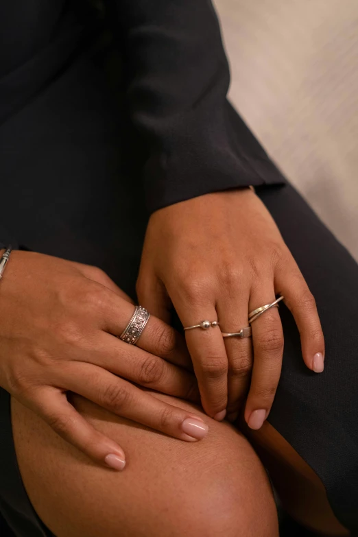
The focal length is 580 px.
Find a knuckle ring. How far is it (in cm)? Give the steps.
Location: (135, 326)
Edges: (126, 342), (145, 308)
Size in pixels = sqrt((145 - 126)**2 + (342 - 308)**2) = 39 px
Physical size ~ 1.9 cm
Depth = focal length * physical size / size in pixels = 580 * 1.9 / 39 = 28.3 cm
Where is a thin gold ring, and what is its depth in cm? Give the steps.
Location: (265, 309)
Edges: (249, 321), (283, 297)
Size in pixels = sqrt((283 - 249)**2 + (321 - 297)**2) = 42 px
Physical size ~ 2.1 cm
Depth = focal length * physical size / size in pixels = 580 * 2.1 / 42 = 29.0 cm
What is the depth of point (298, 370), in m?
0.287
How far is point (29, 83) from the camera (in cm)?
34.3
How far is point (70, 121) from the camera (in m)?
0.353
